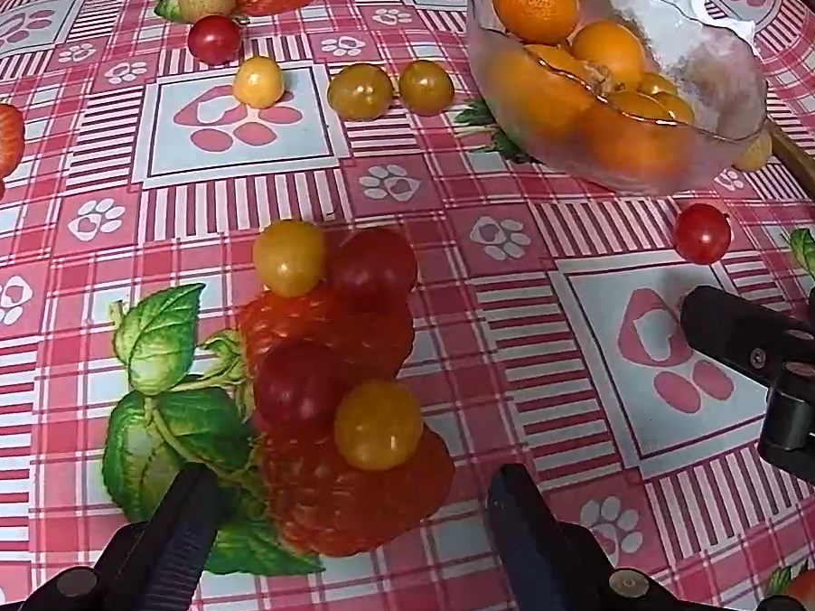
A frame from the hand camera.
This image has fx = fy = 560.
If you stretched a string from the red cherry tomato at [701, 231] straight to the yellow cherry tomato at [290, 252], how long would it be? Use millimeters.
about 135 mm
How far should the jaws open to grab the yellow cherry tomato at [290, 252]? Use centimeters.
about 1.9 cm
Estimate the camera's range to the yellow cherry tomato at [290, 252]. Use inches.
about 5.6 in
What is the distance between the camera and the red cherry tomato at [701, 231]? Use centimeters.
about 15.9 cm
